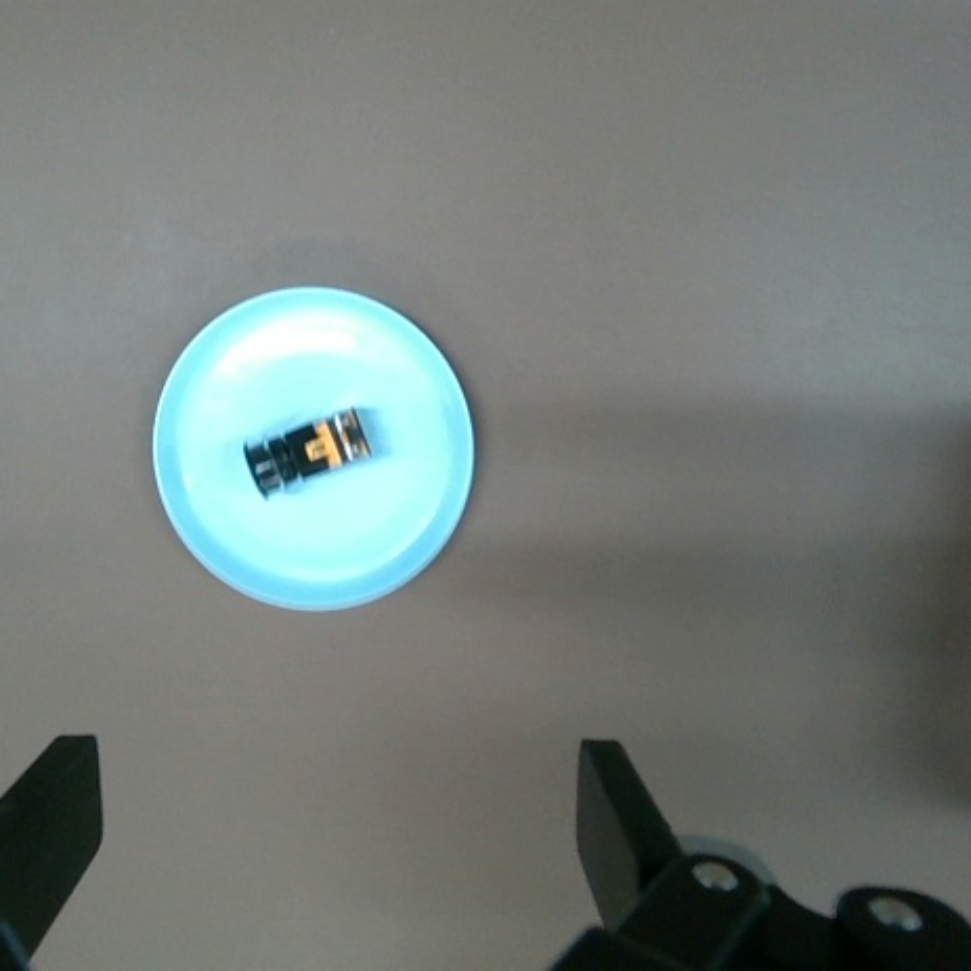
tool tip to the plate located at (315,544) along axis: 32.3 cm
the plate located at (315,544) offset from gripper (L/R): left: 3.5 cm
